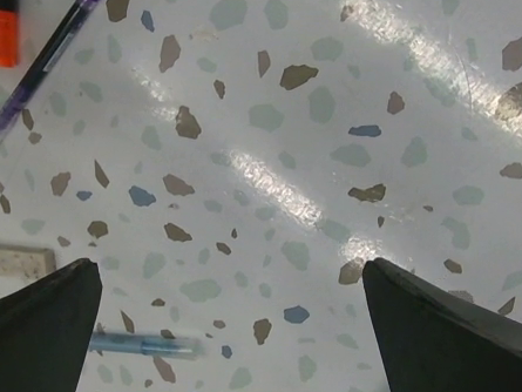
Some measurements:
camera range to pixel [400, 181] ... 9.8 in.
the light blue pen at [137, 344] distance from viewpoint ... 12.2 in.
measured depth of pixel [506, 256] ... 9.7 in.
